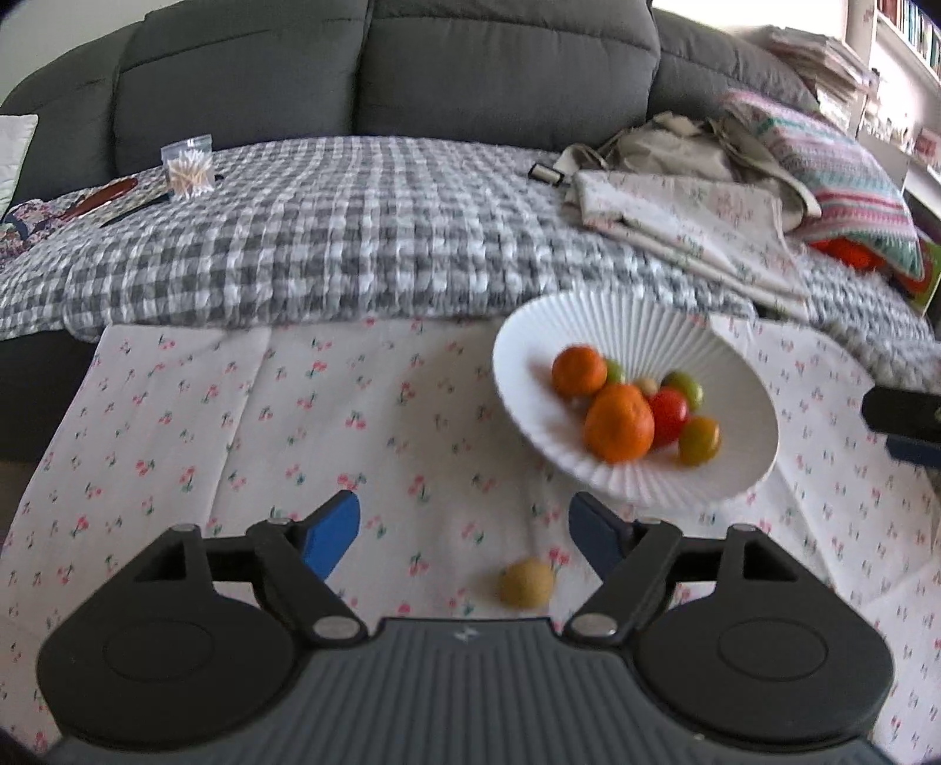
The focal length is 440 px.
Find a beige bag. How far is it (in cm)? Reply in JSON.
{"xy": [720, 150], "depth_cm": 56.2}
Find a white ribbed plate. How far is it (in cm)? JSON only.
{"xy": [651, 338], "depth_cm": 34.4}
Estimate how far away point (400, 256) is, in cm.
36.6
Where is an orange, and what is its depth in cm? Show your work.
Location: (580, 370)
Edge pixels: (551, 371), (607, 371)
Size in pixels = 607 - 551 = 56 px
Actual size ≈ 3.8 cm
Distance from the camera = focal length · actual size / size in pixels = 440 · 3.8 / 56 = 29.9 cm
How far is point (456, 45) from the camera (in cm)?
63.5
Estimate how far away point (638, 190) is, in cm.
52.3
